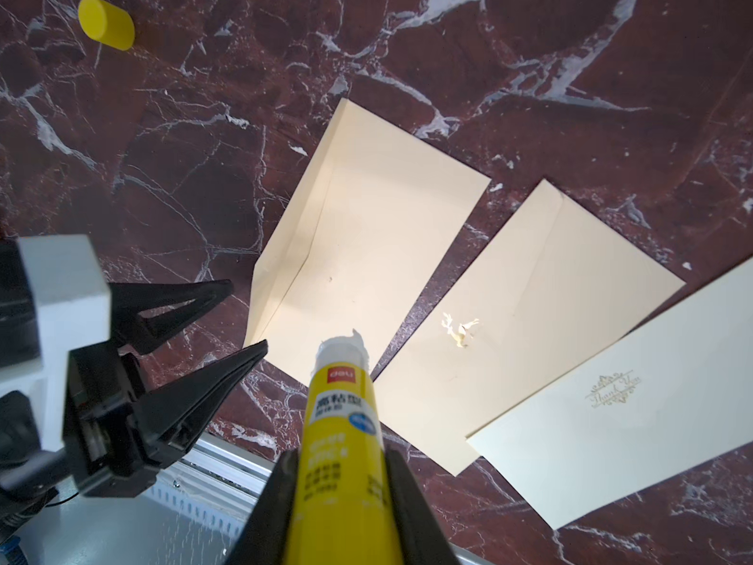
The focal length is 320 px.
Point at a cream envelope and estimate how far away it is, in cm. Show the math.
Position in the image: (558, 287)
Edges: (425, 453), (613, 231)
Apparent size = √((613 − 425)² + (453 − 231)²) = 291 px
Real size ≈ 21.8 cm
Distance = focal length × real size ÷ apparent size = 320 × 21.8 ÷ 291 = 24.0 cm
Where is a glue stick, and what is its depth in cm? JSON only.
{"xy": [341, 536], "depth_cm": 6.4}
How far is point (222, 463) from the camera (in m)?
0.37
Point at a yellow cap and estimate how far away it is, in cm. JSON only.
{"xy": [105, 22], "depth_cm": 22.7}
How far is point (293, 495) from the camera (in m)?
0.08
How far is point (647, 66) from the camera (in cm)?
18.1
